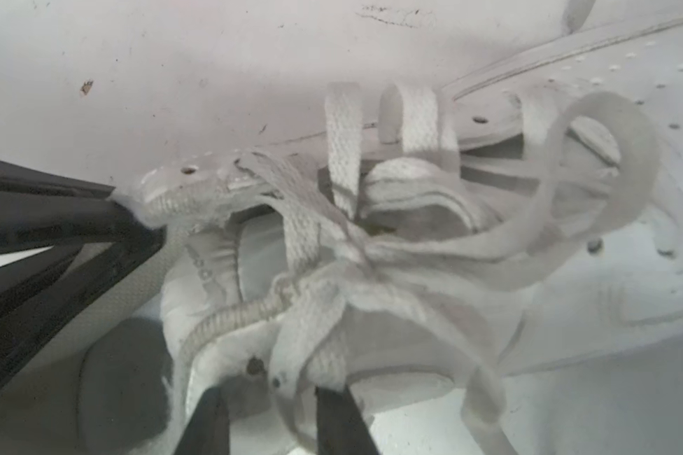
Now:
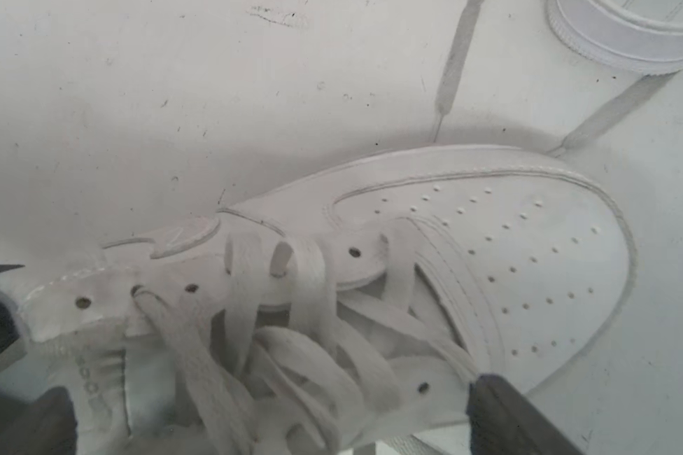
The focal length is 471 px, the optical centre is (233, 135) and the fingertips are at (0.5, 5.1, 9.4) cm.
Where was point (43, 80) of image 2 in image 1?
[138, 106]
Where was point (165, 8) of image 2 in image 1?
[265, 18]
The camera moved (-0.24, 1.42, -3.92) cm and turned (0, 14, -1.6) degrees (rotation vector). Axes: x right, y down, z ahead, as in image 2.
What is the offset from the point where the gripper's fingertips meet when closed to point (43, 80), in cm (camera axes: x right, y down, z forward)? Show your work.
In image 1: (138, 106)
Lens distortion: small
With the camera's turn undone = (138, 106) rotated by (0, -14, 1.6) degrees = (10, 99)
Disparity in x = 10 - 43 = -33 px
Pixels from centre = 10 - 233 = -223 px
Depth = (focal length × move right - pixels from centre × move ahead) / disparity = (471 × (-0.24) - (-223) × (-3.92)) / (-33) = (-113.04 - 874.16) / (-33) = -987.2 / (-33) = 29.9 cm
Right of the camera ≈ -12.1 cm
Down from the camera ≈ -3.3 cm
Offset = (right, down, depth) - fingertips = (-12.1, -3.3, 29.9) - (0.5, 5.1, 9.4) = (-12.6, -8.4, 20.5) cm
Would the fingertips close on that exact spot? no
